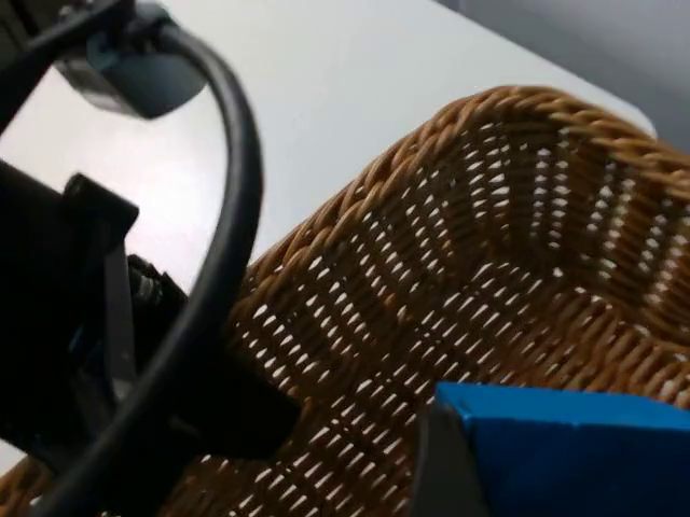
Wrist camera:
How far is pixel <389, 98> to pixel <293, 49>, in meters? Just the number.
0.117
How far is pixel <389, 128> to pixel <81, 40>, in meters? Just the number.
0.406
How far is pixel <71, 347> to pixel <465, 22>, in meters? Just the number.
0.582
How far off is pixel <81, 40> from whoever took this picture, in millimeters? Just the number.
189
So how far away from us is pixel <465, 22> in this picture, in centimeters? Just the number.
64.4
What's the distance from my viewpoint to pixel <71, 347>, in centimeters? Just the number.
16.0
